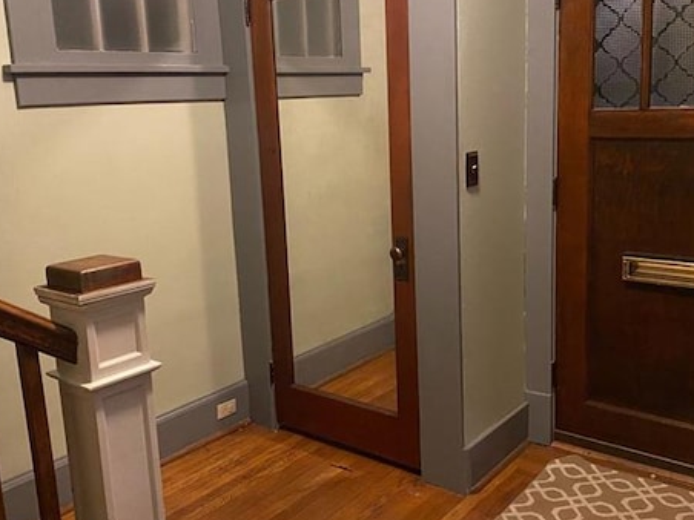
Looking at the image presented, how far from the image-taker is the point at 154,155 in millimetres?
2982

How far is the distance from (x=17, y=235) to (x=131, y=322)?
1.13 metres

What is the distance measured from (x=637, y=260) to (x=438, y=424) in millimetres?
1002

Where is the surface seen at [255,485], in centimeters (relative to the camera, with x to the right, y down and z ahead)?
(-37, 92, 296)

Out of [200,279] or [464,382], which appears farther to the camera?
[200,279]

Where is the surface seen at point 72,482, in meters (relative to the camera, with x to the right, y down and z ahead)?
(-0.67, 0.54, 1.78)

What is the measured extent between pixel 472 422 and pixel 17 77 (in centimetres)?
208

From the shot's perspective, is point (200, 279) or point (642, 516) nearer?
point (642, 516)

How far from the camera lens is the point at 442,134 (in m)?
2.57

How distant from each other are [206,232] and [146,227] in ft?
1.07

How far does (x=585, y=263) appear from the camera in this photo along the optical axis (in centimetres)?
294

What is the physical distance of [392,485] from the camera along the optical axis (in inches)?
114

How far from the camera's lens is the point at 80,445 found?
1714 mm

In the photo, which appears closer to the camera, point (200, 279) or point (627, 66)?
point (627, 66)

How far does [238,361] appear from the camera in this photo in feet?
11.4

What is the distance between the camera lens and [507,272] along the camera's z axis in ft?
9.75

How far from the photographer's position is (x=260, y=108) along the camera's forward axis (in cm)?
311

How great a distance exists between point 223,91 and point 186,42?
0.26 m

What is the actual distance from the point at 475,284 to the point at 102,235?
4.79 ft

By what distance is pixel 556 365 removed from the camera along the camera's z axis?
3119mm

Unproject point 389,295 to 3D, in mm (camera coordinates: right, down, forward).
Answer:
(171, 143, 2941)
